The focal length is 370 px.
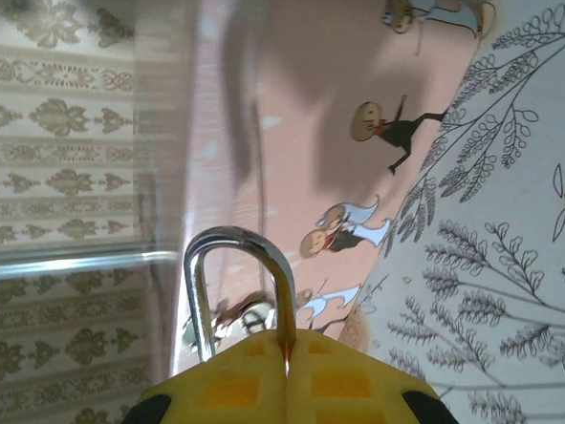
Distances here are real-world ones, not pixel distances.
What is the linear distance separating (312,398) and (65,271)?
83.3cm

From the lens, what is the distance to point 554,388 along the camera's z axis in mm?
99

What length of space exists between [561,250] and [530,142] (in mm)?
30

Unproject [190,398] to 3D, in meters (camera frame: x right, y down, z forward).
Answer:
(-0.016, 0.032, 0.063)

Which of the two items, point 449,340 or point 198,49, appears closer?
point 198,49

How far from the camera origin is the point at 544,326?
10.0cm

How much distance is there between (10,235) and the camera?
0.678 m

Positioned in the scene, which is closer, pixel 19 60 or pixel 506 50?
pixel 506 50

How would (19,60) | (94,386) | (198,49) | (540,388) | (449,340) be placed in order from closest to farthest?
(198,49)
(540,388)
(449,340)
(19,60)
(94,386)

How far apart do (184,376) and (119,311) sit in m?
0.766

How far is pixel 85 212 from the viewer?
0.683 metres

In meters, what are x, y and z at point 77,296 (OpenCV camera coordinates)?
(-0.409, 0.169, 0.740)

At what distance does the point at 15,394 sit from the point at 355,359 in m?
0.769

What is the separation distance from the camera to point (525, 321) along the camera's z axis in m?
0.105

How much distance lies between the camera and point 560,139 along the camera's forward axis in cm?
9.5

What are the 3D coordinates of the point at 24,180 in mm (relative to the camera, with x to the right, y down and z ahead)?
(-404, -49, 576)

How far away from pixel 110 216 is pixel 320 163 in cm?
68.9

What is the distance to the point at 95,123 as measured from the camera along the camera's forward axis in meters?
0.526

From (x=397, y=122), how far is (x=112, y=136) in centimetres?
52.9

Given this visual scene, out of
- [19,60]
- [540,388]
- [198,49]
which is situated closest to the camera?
[198,49]

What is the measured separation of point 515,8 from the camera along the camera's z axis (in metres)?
0.103

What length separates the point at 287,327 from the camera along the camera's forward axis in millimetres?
84

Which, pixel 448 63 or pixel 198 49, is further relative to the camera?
pixel 448 63
